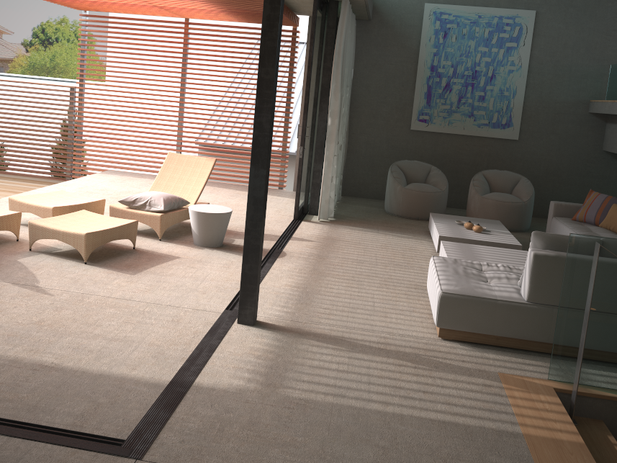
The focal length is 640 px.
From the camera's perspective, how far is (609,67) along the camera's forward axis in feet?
32.7

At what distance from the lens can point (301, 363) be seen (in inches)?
163

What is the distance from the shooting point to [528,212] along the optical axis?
30.1 ft

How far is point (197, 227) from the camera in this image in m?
6.70

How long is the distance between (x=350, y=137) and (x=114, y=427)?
804 cm

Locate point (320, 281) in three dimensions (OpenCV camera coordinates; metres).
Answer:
(0.11, 0.45, 5.93)

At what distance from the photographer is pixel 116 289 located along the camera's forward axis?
5213 mm

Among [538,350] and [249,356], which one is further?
[538,350]

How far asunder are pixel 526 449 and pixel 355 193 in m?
7.64

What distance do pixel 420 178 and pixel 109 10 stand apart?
19.2 ft

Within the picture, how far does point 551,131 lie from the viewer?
10270 mm

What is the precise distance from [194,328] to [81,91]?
802 cm

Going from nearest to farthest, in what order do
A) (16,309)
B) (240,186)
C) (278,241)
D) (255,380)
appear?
(255,380) < (16,309) < (278,241) < (240,186)

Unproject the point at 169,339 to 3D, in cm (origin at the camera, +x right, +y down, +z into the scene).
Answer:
(-94, 73, 435)

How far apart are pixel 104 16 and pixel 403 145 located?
5.68 meters

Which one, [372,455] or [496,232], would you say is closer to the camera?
[372,455]

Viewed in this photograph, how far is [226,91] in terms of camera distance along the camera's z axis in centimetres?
1081

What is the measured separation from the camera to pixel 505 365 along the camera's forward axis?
447 cm

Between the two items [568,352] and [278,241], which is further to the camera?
[278,241]

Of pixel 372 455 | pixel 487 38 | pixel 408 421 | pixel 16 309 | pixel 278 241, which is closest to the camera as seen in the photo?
pixel 372 455

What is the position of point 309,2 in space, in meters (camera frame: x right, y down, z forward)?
(0.02, -3.22, 8.73)

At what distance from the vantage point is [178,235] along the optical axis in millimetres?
7138

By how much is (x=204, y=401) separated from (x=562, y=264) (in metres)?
2.64
